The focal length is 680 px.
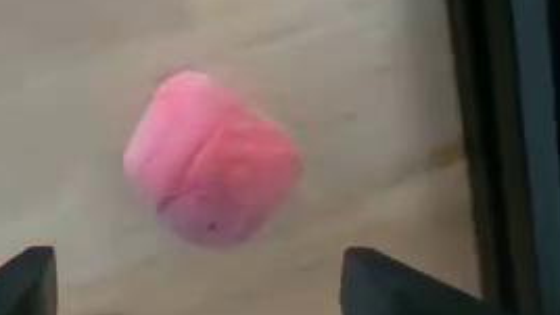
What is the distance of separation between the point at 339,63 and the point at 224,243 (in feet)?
0.134

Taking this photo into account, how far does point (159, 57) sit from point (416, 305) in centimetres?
6.4

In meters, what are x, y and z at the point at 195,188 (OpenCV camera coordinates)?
(-0.015, 0.005, 0.115)

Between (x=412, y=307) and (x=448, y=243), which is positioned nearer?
(x=412, y=307)

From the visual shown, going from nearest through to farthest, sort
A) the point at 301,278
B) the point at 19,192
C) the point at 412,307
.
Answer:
the point at 412,307 < the point at 19,192 < the point at 301,278

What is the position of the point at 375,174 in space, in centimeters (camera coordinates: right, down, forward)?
(1.8, 0.3, 14.4)

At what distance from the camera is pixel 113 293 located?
136mm

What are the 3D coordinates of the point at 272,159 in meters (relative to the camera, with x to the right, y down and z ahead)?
(-0.002, 0.000, 0.117)

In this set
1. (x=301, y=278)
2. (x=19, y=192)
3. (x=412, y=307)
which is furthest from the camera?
(x=301, y=278)

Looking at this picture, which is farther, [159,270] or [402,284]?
[159,270]

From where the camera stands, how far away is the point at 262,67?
0.129 m

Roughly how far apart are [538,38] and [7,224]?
0.334 ft

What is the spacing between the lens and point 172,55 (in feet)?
0.406

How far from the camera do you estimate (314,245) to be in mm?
145

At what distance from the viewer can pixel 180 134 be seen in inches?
4.61

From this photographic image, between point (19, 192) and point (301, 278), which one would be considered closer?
point (19, 192)

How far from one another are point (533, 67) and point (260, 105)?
0.158ft

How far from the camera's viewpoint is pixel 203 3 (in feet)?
0.401

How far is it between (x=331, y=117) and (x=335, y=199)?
1.7 centimetres

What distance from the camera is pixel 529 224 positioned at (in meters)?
0.142

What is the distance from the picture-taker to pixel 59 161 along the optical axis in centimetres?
12.4

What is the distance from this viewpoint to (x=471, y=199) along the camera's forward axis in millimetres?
152
